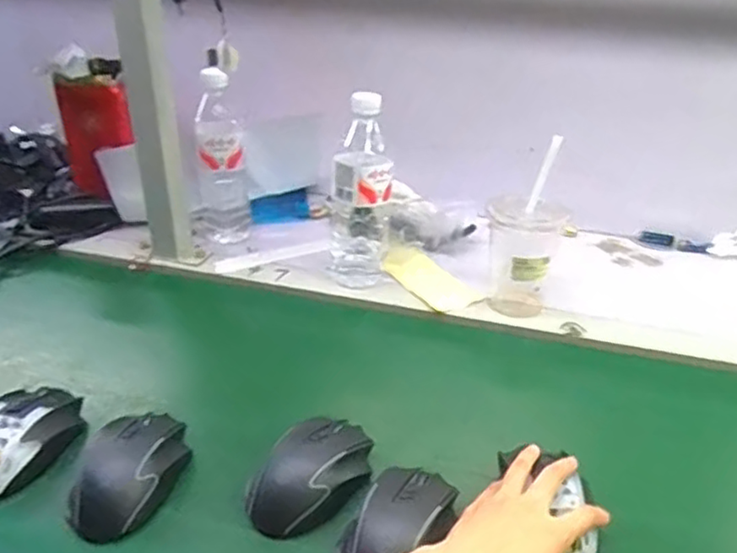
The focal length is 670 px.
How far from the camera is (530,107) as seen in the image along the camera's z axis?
98.6cm

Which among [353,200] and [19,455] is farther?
[353,200]

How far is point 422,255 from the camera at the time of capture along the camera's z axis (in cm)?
89.4

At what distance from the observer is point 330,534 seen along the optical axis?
512 mm

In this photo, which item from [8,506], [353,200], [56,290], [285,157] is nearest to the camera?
[8,506]

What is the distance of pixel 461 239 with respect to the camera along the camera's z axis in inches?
34.96

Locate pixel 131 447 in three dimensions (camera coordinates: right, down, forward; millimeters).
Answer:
(-186, 134, 538)

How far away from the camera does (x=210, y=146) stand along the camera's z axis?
840 millimetres

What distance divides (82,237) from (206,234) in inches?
6.61

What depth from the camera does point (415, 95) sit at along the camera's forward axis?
0.992 m

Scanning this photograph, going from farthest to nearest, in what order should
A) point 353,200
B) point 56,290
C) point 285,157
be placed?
1. point 285,157
2. point 56,290
3. point 353,200

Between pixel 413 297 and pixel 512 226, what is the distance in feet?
0.512

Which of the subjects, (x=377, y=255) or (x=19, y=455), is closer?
(x=19, y=455)

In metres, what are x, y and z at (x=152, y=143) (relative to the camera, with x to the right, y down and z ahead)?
(-0.259, -0.159, 0.815)

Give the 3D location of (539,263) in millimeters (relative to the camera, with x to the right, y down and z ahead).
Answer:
(187, -14, 727)

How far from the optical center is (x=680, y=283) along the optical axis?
0.854m

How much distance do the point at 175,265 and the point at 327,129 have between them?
30.2 centimetres

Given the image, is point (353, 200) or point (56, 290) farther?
point (56, 290)

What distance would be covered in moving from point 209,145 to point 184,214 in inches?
4.10

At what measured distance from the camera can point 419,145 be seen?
1.044 metres

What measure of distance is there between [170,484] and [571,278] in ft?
1.750

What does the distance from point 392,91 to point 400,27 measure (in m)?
0.100

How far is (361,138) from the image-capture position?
2.494ft
